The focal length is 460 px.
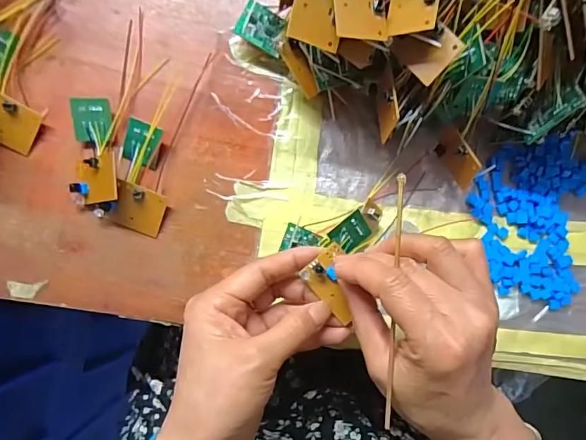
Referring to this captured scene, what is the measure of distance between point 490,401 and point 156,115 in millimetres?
288

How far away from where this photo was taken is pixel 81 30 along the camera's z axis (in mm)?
368

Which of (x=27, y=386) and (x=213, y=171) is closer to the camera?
(x=213, y=171)

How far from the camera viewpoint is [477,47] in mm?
276

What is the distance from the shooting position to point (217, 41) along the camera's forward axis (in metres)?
0.365

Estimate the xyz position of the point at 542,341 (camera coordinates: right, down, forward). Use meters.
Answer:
(0.197, 0.097, 0.329)

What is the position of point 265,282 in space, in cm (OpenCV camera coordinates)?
(-1.4, 3.9, 27.4)

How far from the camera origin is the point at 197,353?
24.5cm

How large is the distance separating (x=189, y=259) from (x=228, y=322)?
97 millimetres

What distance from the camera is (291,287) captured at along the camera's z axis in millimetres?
285

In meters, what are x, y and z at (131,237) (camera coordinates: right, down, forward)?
(-0.112, 0.015, 0.343)

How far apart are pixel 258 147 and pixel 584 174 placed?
25.7cm

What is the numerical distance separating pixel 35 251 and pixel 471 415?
0.308 meters

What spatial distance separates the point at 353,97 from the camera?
352 mm

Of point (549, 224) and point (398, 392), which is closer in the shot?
point (398, 392)

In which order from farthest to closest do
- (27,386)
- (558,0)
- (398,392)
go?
(27,386)
(558,0)
(398,392)

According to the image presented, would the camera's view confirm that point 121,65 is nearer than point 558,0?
No

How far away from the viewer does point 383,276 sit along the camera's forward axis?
222mm

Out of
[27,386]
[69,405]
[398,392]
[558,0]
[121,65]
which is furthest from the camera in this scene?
[69,405]

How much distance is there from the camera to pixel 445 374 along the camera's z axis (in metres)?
0.206

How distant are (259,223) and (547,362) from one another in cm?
24.9

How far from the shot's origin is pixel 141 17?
368mm

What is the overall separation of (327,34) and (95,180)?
7.17 inches
